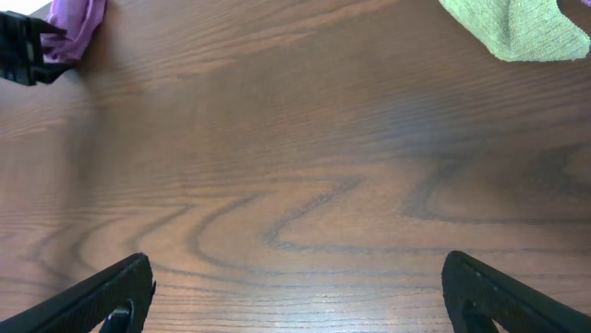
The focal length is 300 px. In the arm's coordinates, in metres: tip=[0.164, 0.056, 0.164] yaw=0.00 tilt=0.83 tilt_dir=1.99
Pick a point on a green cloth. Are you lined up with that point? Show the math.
Green cloth: pixel (526, 32)
Where the gripper would land if lowered straight down: (380, 267)
Error right in the picture ~ 0.127 m
Error up in the picture ~ 0.172 m
Picture right, in the arm's axes = (cos(yaw), sin(yaw)) = (cos(0.00), sin(0.00)) = (1.000, 0.000)
Picture up, in the arm's axes = (-sin(yaw), cos(yaw)) = (0.000, 1.000)
Move = error right * picture right + error up * picture up = 0.127 * (1.000, 0.000) + 0.172 * (0.000, 1.000) = (0.127, 0.172) m
Target = tip + move = (0.164, 0.056) + (0.127, 0.172) = (0.291, 0.228) m
Length of the move = sqrt(0.127**2 + 0.172**2) = 0.214 m
Lined up (within 0.02 m)? 0.214 >= 0.02, so no
